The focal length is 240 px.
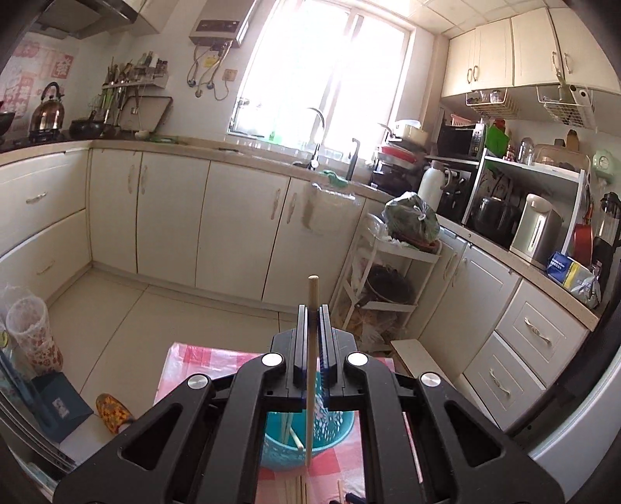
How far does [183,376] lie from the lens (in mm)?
359

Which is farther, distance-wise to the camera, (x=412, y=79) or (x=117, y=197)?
(x=412, y=79)

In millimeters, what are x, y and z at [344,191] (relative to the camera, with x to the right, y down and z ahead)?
(161, -274, 1054)

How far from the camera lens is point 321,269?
121.7 cm

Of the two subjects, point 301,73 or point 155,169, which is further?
point 301,73

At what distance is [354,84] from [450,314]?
1593mm

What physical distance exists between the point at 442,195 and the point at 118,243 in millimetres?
1857

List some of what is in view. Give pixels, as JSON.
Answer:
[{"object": "bright window", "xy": [326, 66]}]

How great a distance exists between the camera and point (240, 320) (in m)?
1.176

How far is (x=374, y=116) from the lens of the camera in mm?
1501

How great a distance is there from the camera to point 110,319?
816 millimetres

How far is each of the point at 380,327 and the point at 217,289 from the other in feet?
2.866

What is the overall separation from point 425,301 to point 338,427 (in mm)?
981

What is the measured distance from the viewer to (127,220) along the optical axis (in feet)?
3.179

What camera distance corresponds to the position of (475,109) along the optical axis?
1.048 m

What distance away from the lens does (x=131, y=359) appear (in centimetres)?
70.6

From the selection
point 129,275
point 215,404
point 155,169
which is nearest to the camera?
point 215,404

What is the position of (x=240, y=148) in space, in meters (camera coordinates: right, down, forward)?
(-0.436, -0.661, 1.382)
